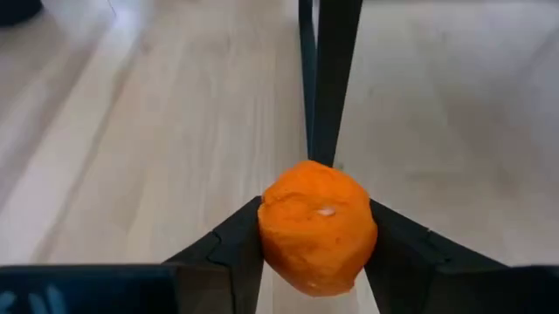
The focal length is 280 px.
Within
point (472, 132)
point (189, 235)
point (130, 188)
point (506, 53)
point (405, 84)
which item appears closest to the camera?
point (189, 235)

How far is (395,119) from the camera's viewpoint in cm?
22.8

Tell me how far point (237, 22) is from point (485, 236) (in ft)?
0.996

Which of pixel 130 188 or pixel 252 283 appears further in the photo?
pixel 130 188

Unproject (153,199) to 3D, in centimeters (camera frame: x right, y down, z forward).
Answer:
(-8.7, 2.8, 19.3)

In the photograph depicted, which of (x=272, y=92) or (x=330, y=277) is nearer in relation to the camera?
(x=330, y=277)

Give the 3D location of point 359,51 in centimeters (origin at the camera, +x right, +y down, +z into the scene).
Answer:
(7.8, -10.6, 27.9)

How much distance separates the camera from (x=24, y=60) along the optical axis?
11.27 inches

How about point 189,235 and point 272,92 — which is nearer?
point 189,235

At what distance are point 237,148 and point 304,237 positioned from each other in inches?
5.79

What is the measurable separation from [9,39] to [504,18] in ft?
1.792

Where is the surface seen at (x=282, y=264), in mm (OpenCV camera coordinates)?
(1, 30, 80)

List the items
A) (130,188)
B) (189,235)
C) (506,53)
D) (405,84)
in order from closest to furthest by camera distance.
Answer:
(189,235) → (130,188) → (405,84) → (506,53)

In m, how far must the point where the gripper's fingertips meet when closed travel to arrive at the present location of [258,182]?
0.093

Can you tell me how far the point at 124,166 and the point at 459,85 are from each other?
28.7 cm

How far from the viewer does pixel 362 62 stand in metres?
0.270

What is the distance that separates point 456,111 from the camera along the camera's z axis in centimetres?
23.1

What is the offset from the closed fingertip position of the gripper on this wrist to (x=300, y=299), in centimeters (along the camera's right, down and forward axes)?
(0.1, 6.0, 4.6)

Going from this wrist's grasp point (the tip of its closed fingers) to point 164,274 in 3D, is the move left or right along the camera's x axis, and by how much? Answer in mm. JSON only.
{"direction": "left", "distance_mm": 25}

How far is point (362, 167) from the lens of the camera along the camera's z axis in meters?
0.203

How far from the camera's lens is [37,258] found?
17.2 cm

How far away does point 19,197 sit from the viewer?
0.196 m

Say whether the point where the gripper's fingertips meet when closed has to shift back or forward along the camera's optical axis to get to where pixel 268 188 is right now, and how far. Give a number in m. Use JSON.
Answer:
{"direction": "back", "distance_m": 0.019}

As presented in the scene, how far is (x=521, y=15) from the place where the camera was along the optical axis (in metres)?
0.310

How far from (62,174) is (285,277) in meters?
0.205

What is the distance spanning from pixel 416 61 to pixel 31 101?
1.172 feet

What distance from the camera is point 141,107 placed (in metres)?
0.244
